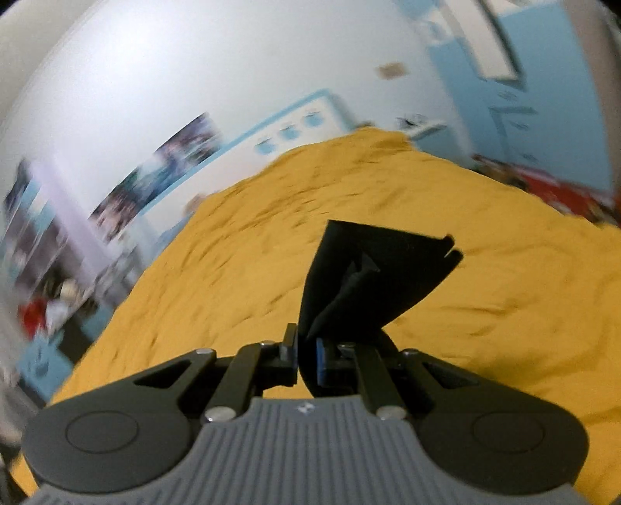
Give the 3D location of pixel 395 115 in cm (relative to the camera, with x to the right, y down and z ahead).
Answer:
(59.7, -100.2, 177.0)

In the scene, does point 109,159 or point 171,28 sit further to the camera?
point 109,159

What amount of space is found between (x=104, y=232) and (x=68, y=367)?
117.5 cm

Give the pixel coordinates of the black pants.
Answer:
(369,280)

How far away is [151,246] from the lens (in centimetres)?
208.6

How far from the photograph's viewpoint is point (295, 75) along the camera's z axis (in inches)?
64.66

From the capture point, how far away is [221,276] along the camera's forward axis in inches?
37.17

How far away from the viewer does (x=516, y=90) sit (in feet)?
3.423

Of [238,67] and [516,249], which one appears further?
[238,67]

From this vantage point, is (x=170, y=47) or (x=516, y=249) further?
(x=170, y=47)

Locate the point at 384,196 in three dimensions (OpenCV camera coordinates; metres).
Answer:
(0.202, -0.173, 0.750)

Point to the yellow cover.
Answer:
[217,280]

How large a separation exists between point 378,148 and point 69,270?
9.335 feet

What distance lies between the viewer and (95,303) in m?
1.838

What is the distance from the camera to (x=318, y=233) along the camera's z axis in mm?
766

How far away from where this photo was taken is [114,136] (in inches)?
68.72

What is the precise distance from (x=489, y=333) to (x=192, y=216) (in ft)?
5.371

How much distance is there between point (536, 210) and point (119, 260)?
92.43 inches

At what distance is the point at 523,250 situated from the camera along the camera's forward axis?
1.010 feet
